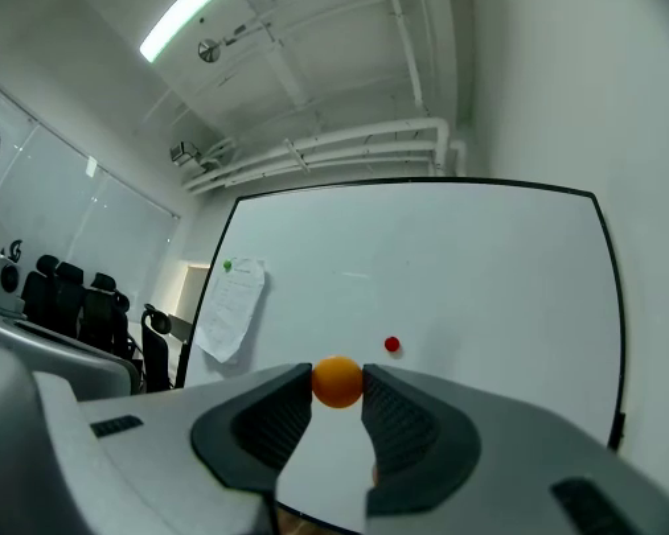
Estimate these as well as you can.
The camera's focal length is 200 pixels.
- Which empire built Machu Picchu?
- Machu Picchu was built by the Inca Empire.
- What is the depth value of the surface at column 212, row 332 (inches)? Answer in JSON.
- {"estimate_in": 20.5}
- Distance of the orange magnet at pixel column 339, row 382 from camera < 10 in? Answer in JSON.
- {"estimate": true}
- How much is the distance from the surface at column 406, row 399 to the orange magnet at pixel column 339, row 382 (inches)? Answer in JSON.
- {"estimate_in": 2.0}
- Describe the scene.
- A gripper with dark fingers holds a small orange ball in front of a large whiteboard with a black frame. A sheet of paper hangs on the board under a green magnet or pin, and a round red object sits nearby. Black chairs stand by glass panels on the left, and white pipes run below the ceiling.
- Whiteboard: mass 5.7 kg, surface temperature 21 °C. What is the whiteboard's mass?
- The whiteboard's mass is 5.7 kg.
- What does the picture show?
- A gripper is holding an orange ball in front of a whiteboard in a white room.
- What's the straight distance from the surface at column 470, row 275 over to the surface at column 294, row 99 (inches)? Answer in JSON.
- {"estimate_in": 98.5}
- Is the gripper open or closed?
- Closed around an orange ball
